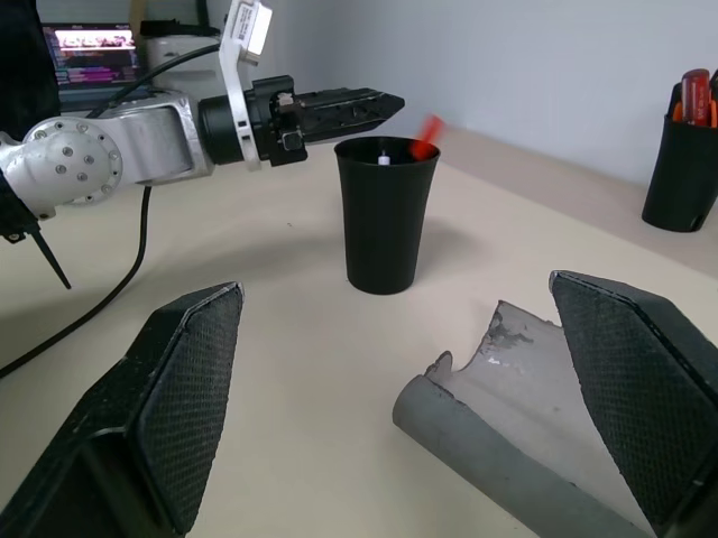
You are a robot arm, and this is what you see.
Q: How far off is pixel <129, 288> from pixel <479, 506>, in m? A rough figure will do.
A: 0.31
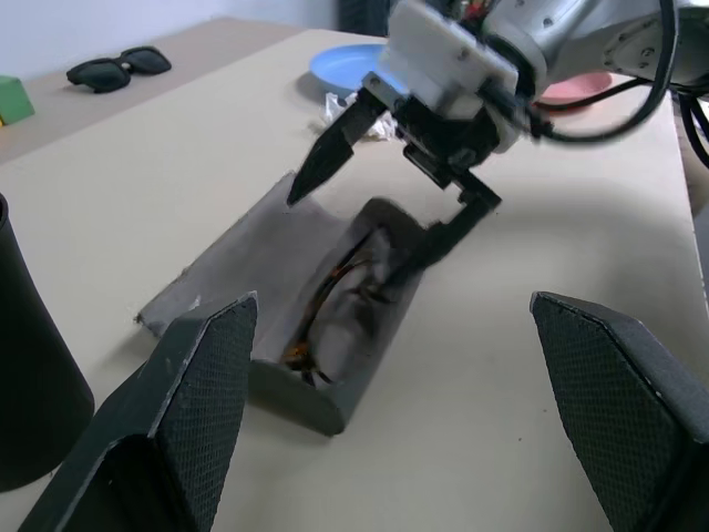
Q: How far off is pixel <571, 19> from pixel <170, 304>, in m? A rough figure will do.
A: 0.26
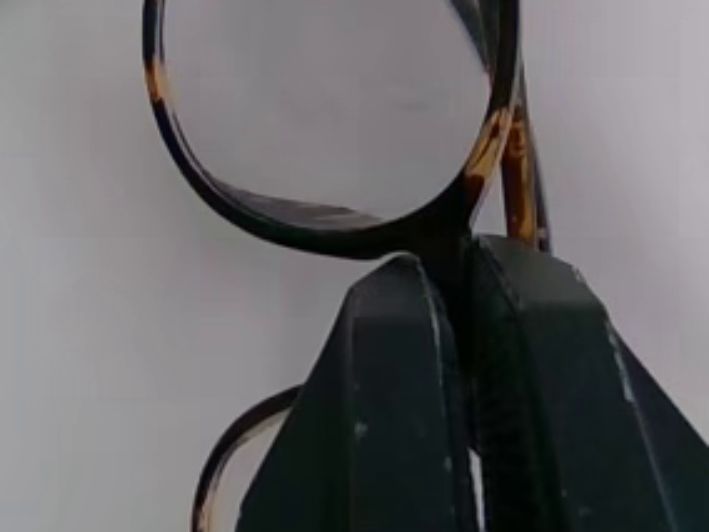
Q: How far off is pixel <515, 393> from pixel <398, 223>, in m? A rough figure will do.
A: 0.04
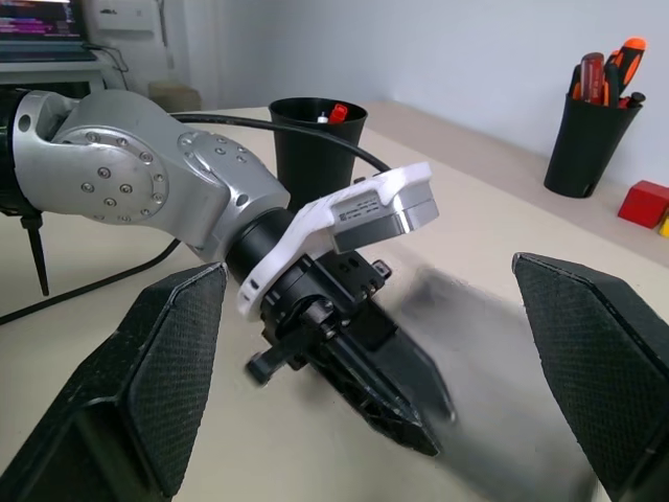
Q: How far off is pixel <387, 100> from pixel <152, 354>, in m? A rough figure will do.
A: 0.89
